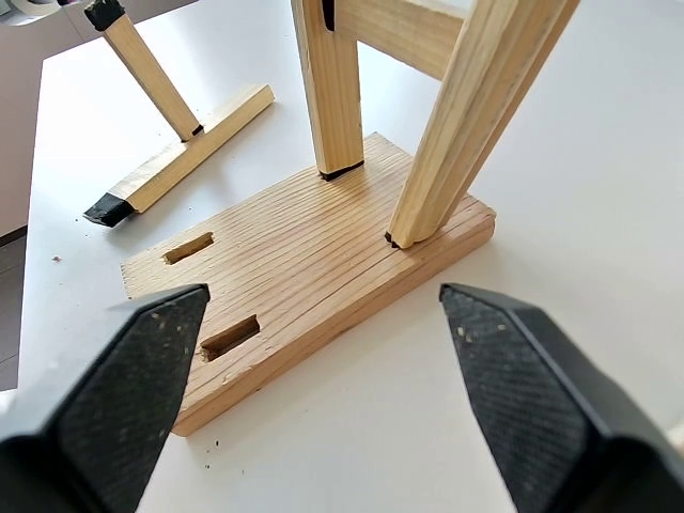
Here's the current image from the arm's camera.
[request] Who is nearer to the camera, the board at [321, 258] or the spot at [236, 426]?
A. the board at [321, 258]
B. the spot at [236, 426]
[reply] B. the spot at [236, 426]
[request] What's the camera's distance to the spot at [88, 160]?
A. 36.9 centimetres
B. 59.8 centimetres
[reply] A. 36.9 centimetres
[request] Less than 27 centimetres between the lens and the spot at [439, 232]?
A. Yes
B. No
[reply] A. Yes
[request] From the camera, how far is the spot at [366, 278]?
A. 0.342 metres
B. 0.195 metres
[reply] B. 0.195 metres
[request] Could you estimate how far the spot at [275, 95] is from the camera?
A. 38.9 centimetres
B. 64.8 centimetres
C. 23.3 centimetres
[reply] A. 38.9 centimetres
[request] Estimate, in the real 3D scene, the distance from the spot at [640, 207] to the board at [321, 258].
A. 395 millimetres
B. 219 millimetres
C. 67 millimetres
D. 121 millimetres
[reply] B. 219 millimetres
